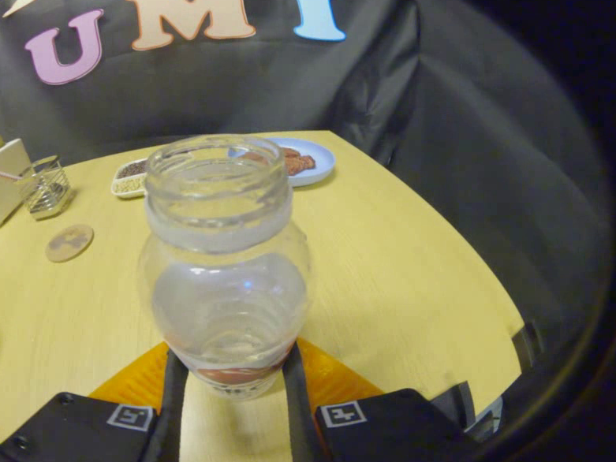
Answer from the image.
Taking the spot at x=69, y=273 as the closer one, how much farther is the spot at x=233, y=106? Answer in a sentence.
It's 42.1 cm deeper.
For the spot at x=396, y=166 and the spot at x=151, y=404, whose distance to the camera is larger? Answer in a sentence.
That would be the spot at x=396, y=166.
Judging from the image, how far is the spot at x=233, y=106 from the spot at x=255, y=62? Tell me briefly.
roughly 16.7 cm
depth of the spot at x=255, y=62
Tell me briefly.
55.9 cm.
